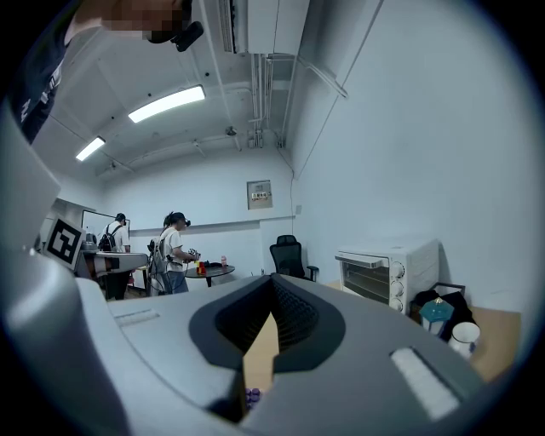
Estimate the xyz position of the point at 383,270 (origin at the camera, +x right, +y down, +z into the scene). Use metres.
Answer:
(0.397, 0.202, 0.352)

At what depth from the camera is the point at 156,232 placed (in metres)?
2.131

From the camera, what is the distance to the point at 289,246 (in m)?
1.985

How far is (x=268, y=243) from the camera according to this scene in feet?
7.302

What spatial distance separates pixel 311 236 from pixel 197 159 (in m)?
2.693

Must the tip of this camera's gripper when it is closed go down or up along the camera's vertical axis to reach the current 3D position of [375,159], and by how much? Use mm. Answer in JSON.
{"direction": "up", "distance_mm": 371}

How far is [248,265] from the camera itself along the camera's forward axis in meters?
2.171

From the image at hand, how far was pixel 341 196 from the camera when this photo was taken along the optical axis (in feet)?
3.348

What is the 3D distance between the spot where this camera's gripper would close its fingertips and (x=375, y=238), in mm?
867

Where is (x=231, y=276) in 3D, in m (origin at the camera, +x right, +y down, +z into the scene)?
(-0.740, 1.125, 2.124)

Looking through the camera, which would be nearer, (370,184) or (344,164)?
(370,184)

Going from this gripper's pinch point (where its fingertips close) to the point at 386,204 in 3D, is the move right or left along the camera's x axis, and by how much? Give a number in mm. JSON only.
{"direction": "right", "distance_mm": 635}

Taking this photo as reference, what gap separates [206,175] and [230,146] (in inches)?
31.26

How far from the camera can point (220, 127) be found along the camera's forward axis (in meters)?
2.087

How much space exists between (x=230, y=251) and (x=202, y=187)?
4.397 feet

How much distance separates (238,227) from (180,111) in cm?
233.0

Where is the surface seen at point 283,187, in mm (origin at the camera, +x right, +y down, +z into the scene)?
(219, -493, 2380)

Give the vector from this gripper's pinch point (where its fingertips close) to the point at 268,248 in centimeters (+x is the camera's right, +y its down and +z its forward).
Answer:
(-5.7, 54.9, 210.1)

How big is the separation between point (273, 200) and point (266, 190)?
234 mm

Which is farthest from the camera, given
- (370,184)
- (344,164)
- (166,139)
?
(166,139)

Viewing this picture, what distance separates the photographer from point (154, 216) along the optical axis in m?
2.154

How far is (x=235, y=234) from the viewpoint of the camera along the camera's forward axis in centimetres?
225.4

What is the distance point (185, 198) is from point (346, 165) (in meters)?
2.663

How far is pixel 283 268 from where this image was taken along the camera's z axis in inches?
72.70

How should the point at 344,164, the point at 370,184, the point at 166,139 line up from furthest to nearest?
1. the point at 166,139
2. the point at 344,164
3. the point at 370,184

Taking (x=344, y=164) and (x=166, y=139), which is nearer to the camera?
(x=344, y=164)
